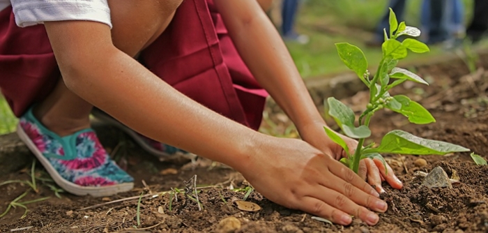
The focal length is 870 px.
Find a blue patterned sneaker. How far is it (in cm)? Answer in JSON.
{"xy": [74, 159], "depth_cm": 121.9}
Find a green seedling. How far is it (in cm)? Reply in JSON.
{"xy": [385, 100], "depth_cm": 93.5}
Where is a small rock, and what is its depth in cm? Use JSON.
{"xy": [437, 179], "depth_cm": 101.0}
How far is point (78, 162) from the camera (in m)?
1.22
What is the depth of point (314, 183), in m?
0.95
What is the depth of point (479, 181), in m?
1.03
